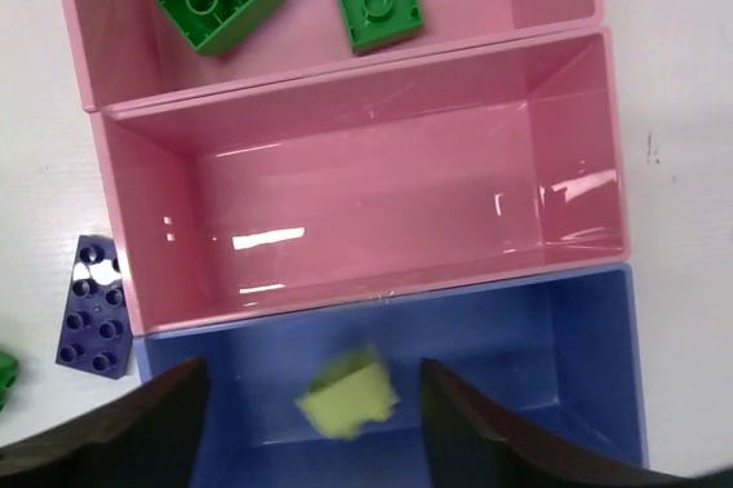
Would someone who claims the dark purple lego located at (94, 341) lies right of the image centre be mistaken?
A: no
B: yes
B
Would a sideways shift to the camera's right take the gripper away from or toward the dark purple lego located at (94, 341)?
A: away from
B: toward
A
